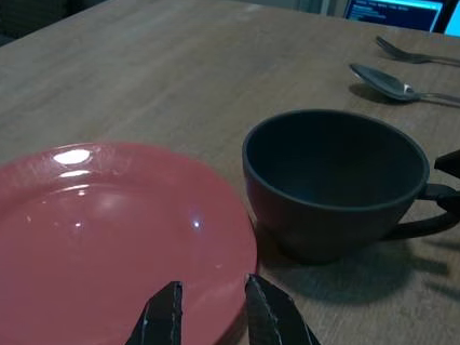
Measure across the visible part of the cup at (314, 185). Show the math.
Physical span ≈ 9.9 cm
Edge pixels: (251, 203), (423, 154)
Apparent span = √((423 − 251)² + (203 − 154)²) = 179 px
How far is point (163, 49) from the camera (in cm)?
53.8
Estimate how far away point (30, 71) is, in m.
0.504
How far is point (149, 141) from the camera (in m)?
0.383
